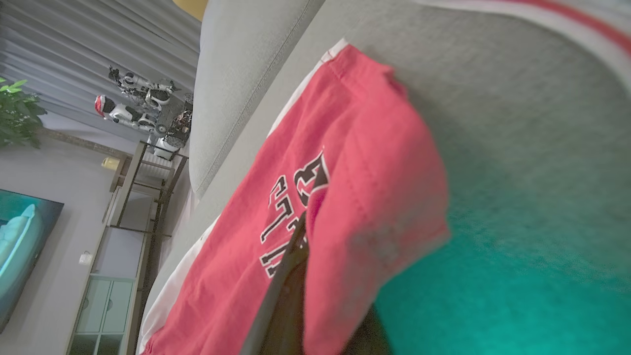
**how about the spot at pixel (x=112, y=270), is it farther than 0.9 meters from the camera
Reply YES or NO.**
YES

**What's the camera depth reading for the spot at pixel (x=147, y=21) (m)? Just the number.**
2.71

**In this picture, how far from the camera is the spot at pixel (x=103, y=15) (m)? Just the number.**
2.54

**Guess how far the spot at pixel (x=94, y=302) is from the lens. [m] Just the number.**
1.74

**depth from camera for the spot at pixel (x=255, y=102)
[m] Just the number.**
0.45

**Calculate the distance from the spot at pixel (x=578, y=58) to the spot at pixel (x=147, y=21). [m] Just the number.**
3.88

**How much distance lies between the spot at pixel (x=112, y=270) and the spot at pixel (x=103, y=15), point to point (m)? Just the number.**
2.78

